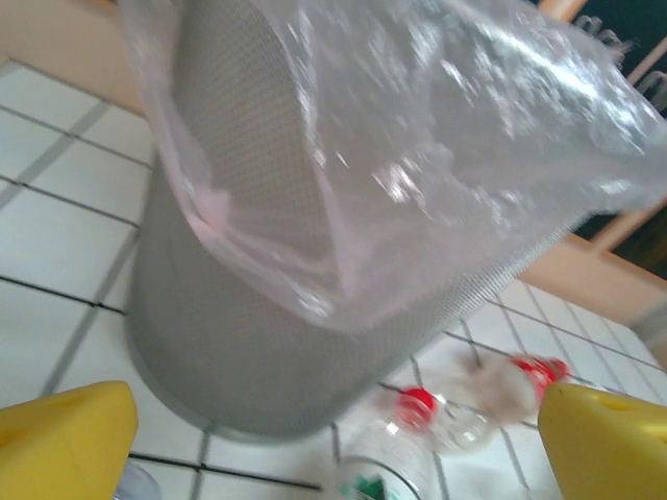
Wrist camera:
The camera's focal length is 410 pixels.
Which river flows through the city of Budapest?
The Danube flows through Budapest.
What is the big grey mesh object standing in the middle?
A waste bin
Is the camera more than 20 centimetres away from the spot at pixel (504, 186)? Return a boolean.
false
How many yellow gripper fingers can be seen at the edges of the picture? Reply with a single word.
Two
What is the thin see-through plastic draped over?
The rim of the grey mesh bin
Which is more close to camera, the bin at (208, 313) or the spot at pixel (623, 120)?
spot at pixel (623, 120)
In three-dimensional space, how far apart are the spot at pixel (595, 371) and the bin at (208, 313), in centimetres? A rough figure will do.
62
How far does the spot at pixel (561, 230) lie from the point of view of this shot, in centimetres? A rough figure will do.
14
